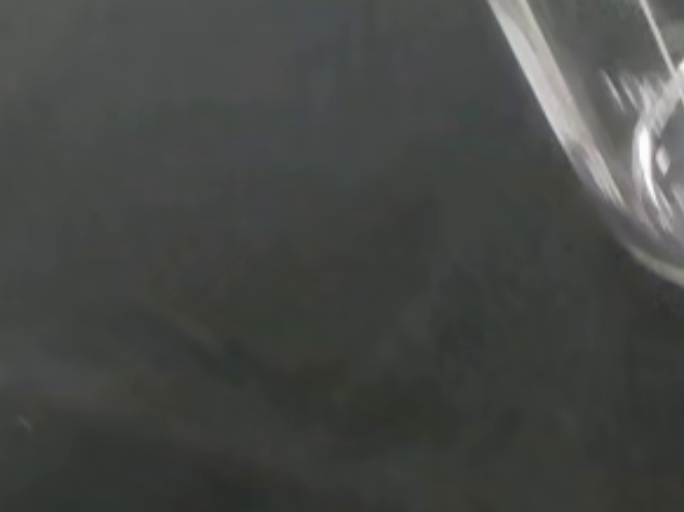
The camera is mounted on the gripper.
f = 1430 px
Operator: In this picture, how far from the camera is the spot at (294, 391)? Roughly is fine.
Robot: 8 in.
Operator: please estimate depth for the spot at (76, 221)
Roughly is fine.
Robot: 11 in.
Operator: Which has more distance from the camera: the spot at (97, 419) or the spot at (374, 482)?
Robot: The spot at (97, 419).
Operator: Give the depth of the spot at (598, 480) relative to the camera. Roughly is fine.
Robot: 7 in.
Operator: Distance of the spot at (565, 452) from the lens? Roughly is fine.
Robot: 7 in.
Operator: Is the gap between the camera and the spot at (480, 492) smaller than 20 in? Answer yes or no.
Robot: Yes.
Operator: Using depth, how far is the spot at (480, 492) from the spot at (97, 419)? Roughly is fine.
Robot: 3 in.
